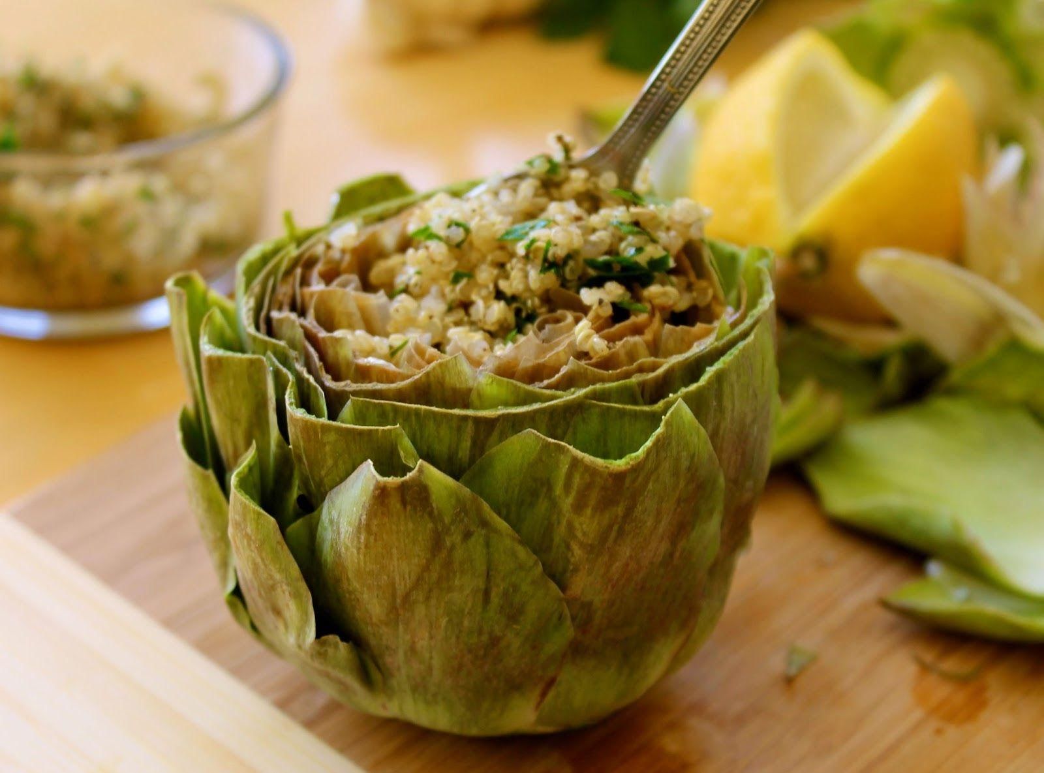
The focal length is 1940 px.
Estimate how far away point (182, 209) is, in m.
0.487
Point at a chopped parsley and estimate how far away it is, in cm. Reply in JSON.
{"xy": [626, 269], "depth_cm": 33.3}
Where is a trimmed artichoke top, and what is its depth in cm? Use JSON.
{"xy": [509, 282], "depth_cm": 33.2}
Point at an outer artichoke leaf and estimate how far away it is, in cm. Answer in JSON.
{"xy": [615, 550], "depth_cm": 31.4}
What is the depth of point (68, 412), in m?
0.462
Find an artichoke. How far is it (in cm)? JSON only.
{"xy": [481, 445], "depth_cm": 31.0}
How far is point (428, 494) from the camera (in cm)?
30.2
